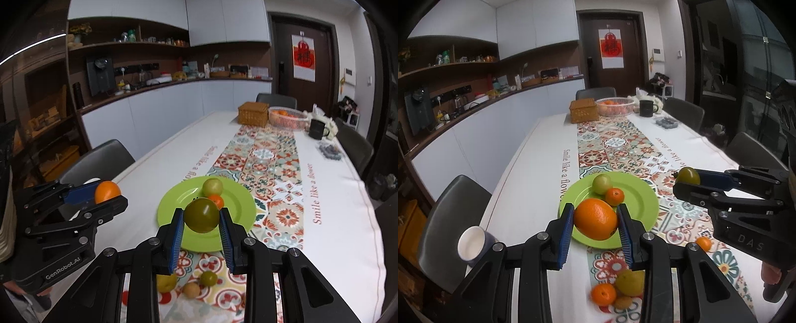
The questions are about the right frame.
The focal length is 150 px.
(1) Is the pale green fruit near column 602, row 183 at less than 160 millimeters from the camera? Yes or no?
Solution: No.
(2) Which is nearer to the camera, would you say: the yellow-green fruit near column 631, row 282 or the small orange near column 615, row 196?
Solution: The yellow-green fruit.
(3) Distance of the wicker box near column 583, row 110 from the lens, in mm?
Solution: 815 millimeters.
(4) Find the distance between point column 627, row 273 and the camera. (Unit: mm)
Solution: 185 millimeters.
